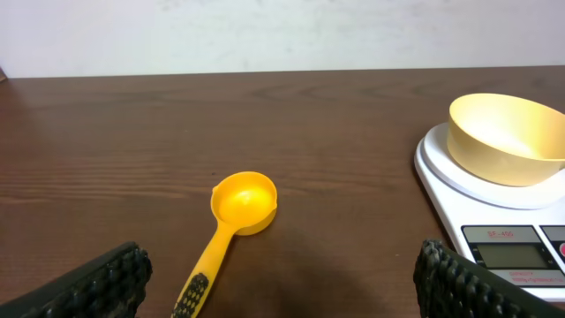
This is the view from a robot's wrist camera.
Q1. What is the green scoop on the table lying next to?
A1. The scoop is yellow, not green.

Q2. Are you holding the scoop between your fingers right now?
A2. No, it's lying on the table.

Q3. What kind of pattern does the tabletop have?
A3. It has a streaky wood-grain pattern.

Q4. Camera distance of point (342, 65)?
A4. About 59.3 centimeters.

